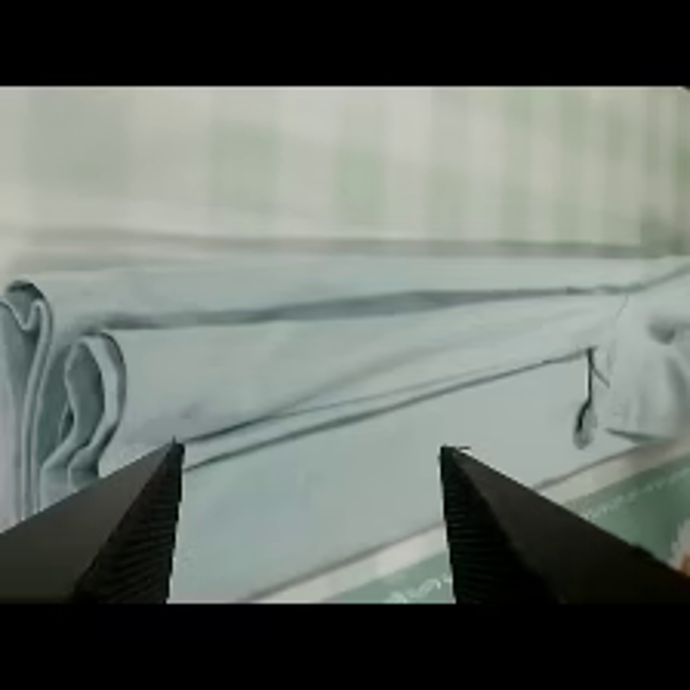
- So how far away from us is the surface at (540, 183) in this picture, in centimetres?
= 50.8
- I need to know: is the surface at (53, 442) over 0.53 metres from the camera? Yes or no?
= No.
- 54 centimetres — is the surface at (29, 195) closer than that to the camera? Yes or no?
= Yes.
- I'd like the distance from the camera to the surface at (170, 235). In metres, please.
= 0.303
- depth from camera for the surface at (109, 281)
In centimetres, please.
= 28.4
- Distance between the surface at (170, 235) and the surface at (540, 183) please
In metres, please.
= 0.303
